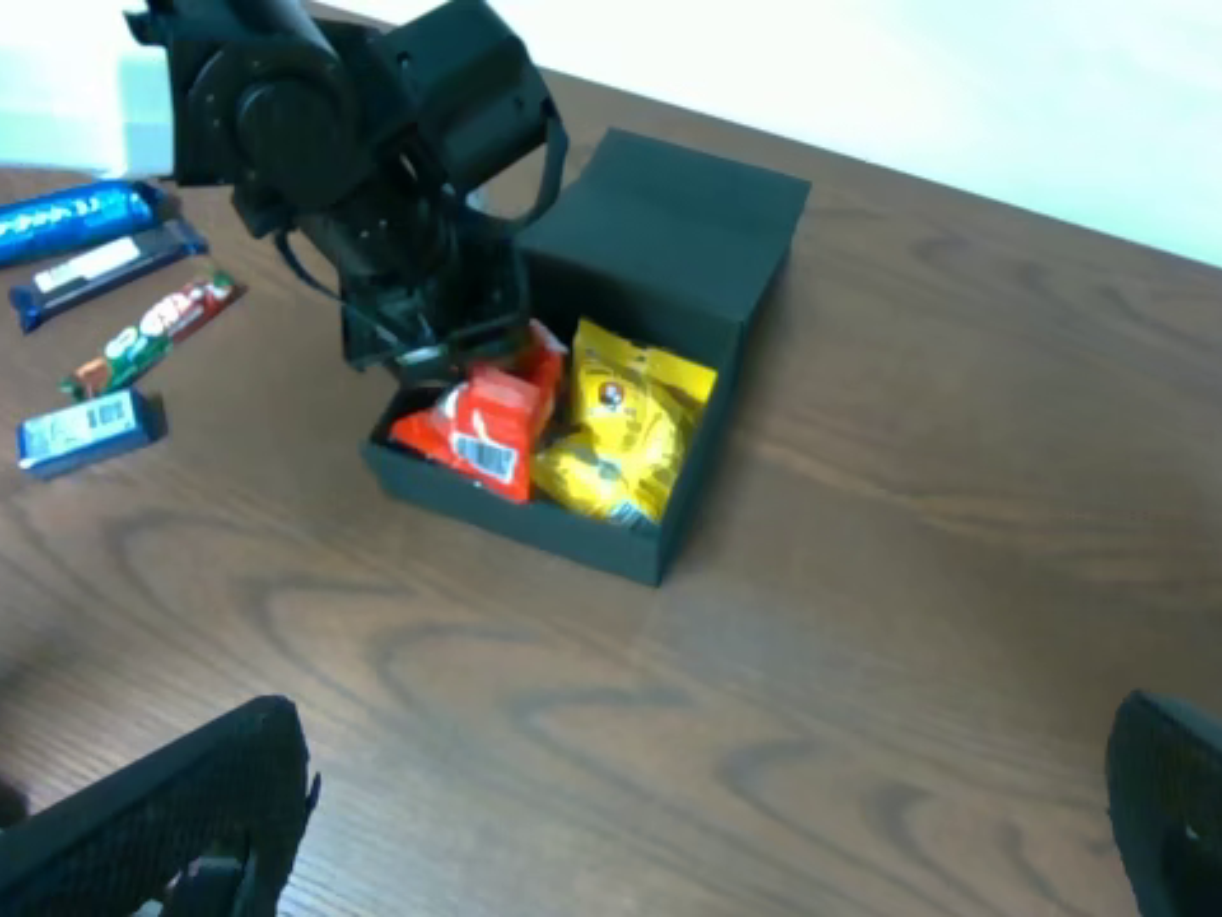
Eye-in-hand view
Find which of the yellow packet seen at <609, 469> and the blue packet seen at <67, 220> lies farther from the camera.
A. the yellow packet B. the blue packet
B
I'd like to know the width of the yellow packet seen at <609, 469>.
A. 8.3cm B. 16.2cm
A
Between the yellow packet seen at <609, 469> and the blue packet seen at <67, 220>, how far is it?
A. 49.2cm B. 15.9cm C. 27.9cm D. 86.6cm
A
